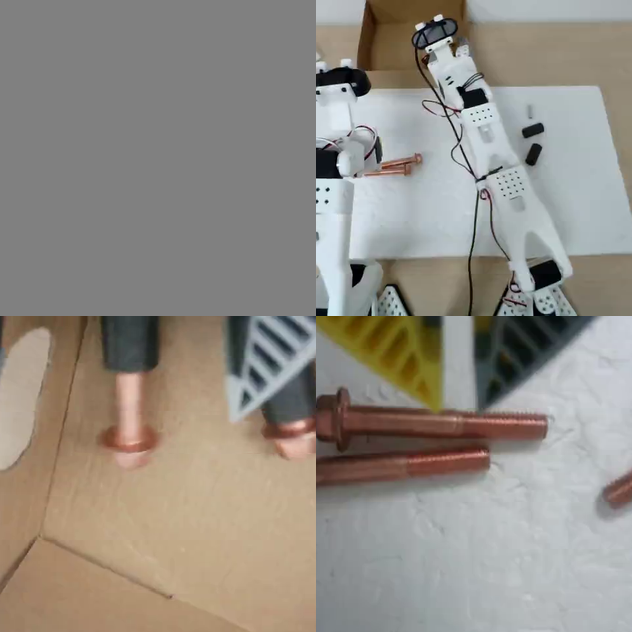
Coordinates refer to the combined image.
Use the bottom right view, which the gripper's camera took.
The point at (379, 443) sits 23.0 centimetres from the camera.
The distance between the camera and the point at (492, 421) comes out to 21.6 centimetres.
The estimated depth of the point at (350, 489) from the camera is 22.6 centimetres.
From the lens, the point at (349, 467) is about 20.9 centimetres away.
